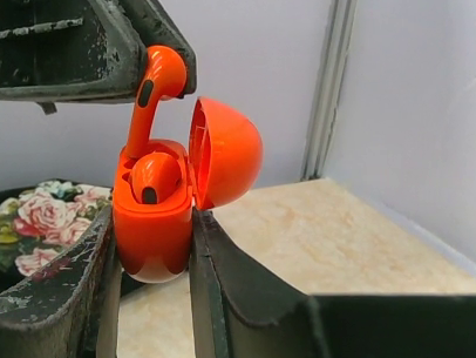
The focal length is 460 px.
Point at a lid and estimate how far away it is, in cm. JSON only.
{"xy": [224, 139], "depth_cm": 11.5}
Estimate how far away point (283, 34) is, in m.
0.803
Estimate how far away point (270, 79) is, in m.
0.830
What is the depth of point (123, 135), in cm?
76.2
